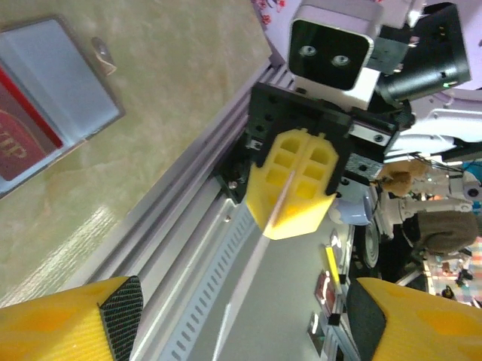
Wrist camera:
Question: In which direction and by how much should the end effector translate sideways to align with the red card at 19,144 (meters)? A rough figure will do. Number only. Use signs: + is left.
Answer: 0.17

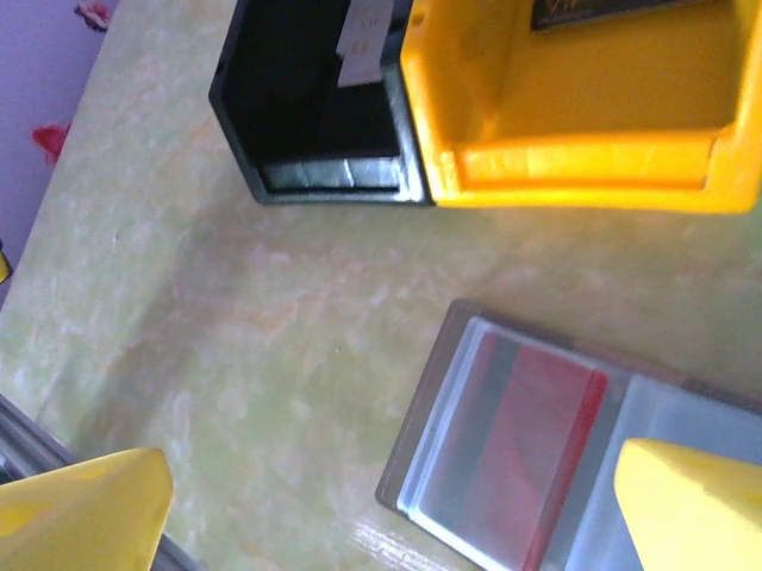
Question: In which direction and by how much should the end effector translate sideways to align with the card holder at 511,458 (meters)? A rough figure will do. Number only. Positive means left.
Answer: -0.05

